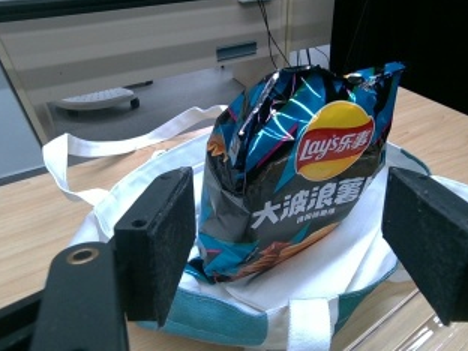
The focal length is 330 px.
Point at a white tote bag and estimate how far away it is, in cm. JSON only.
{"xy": [279, 309], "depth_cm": 18.7}
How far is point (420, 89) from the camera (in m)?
1.450
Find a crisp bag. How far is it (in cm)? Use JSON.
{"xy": [296, 144], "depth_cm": 19.5}
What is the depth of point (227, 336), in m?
0.191
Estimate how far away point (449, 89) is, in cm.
134.1
